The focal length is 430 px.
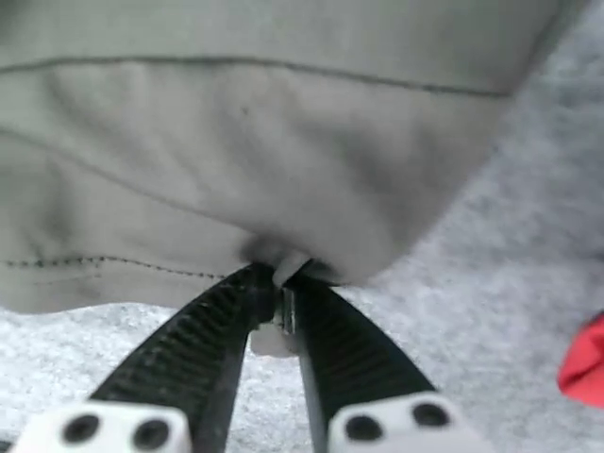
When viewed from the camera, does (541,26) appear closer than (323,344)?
Yes

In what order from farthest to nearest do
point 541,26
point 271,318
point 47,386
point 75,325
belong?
point 47,386
point 75,325
point 271,318
point 541,26

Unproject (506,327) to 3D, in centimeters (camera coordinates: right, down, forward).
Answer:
(5.8, 2.9, 11.9)

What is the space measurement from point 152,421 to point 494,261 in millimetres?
82

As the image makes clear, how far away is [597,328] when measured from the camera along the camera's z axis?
0.112 m

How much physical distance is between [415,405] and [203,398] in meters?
0.040

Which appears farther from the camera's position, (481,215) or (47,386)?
(47,386)

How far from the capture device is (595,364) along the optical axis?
11.1 cm

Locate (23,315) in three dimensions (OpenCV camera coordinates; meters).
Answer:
(-0.098, 0.034, 0.154)

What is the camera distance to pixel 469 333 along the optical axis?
123 millimetres

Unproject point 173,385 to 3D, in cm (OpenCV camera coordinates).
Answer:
(-2.5, 3.3, 8.6)

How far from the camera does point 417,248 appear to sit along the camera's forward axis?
0.104 metres

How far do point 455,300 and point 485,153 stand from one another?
4.6cm

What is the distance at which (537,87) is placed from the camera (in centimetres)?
7.4

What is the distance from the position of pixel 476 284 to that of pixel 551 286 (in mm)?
17

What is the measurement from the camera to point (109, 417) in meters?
0.074

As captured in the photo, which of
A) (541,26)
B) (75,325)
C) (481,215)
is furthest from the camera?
(75,325)

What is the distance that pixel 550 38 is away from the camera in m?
0.070

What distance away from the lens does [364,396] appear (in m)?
0.084

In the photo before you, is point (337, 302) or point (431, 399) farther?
point (337, 302)

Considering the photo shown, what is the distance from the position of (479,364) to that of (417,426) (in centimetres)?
6.9

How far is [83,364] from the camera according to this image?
0.173 metres
